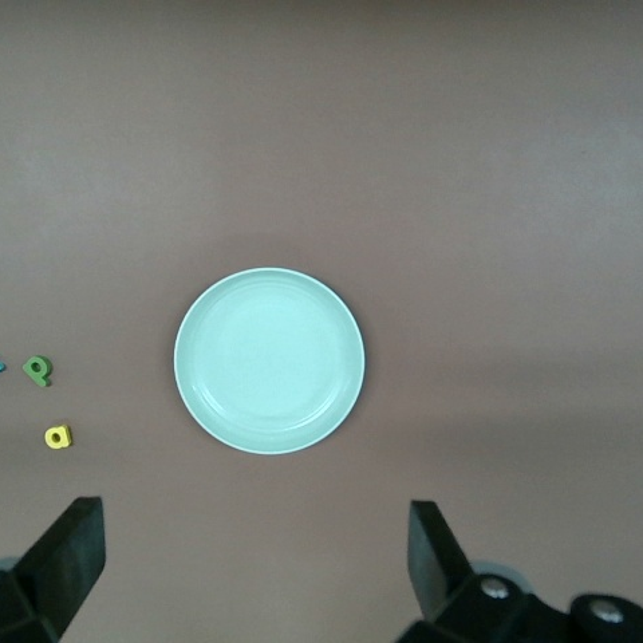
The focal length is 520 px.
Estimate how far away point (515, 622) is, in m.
0.10
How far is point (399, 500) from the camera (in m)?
0.58
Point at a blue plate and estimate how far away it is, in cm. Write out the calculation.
Location: (269, 344)
Endpoints: (174, 361), (363, 361)
Size in the image = 363 - 174 = 189 px
Actual size ≈ 19.8 cm
Distance from the camera = focal length * actual size / size in the image = 520 * 19.8 / 189 = 54.5 cm
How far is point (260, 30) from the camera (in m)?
0.52
